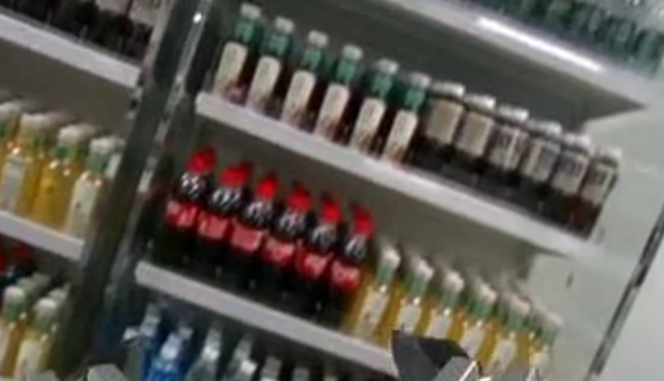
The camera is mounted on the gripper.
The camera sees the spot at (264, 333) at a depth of 1.5m.
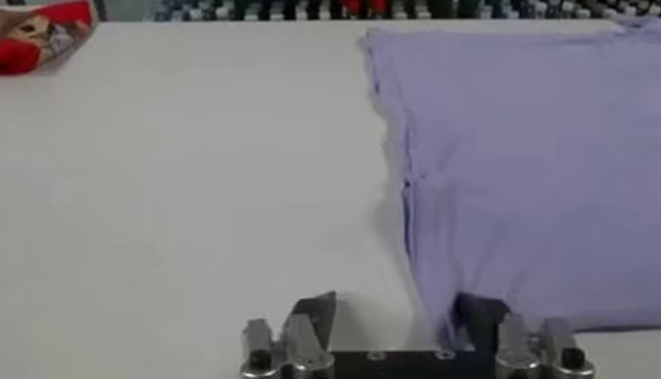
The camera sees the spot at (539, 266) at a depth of 0.3m.
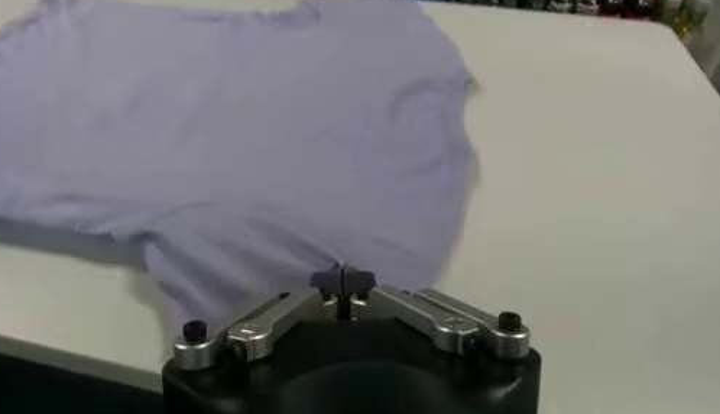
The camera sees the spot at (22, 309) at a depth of 0.3m.
